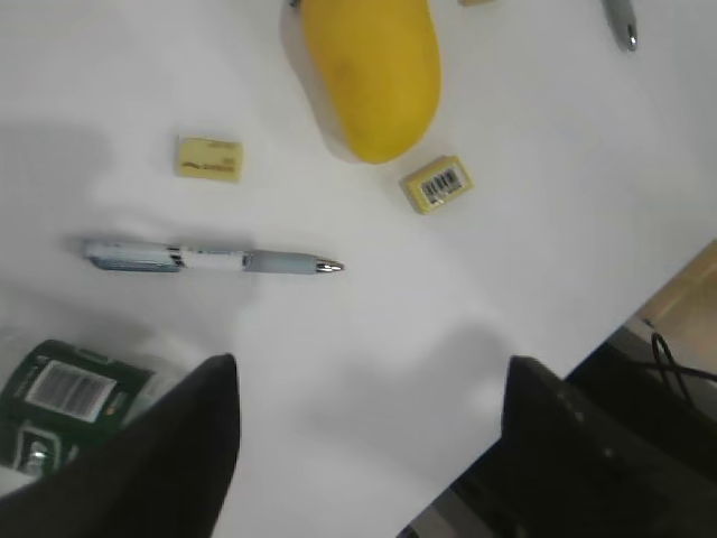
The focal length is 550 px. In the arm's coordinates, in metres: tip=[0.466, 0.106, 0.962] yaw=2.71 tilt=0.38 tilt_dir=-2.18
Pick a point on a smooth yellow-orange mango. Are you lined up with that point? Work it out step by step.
Smooth yellow-orange mango: pixel (374, 47)
Going straight down, the gripper lands at: (340, 306)
Error right in the picture: about 0.013 m
Error up in the picture: about 0.127 m
Picture right, in the arm's axes = (cos(yaw), sin(yaw)) = (cos(2.71), sin(2.71)) = (-0.908, 0.418)
Picture up, in the arm's axes = (-sin(yaw), cos(yaw)) = (-0.418, -0.908)
Move = error right * picture right + error up * picture up = 0.013 * (-0.908, 0.418) + 0.127 * (-0.418, -0.908) = (-0.065, -0.110) m
New position = tip + move = (0.466, 0.106) + (-0.065, -0.110) = (0.401, -0.004) m
Length of the move = sqrt((-0.065)^2 + (-0.110)^2) = 0.128 m
Lined up (within 0.02 m)? 0.128 >= 0.02, so no
